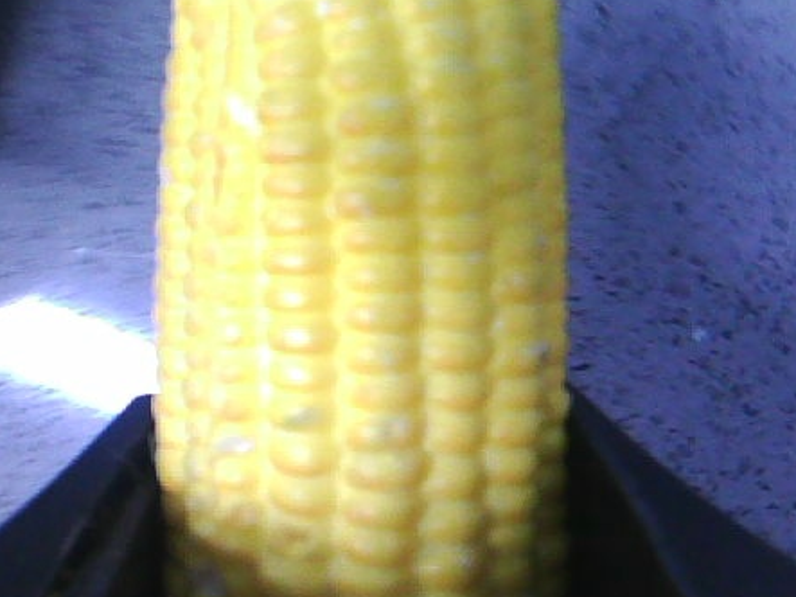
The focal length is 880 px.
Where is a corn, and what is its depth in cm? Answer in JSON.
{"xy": [360, 407], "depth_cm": 8.0}
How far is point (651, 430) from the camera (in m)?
0.232
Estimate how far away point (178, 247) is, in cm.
9.0
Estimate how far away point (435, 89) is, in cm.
8.1
